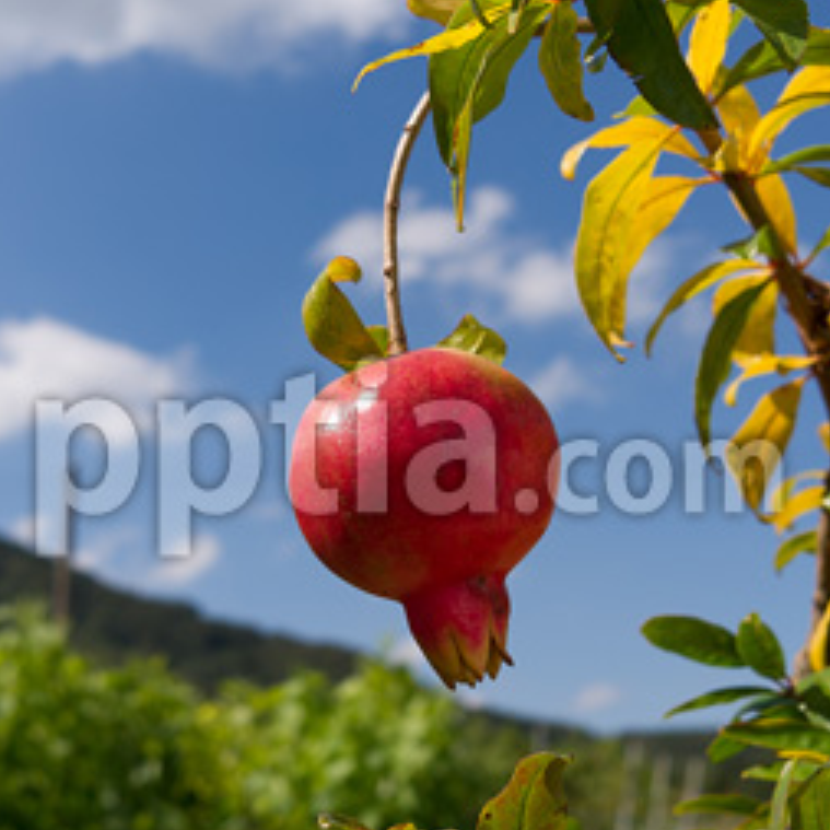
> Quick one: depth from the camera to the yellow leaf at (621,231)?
30.4 inches
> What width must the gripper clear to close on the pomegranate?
2.6 inches
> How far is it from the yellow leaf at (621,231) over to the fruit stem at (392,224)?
6.3 inches
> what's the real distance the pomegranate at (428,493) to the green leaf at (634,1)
5.3 inches
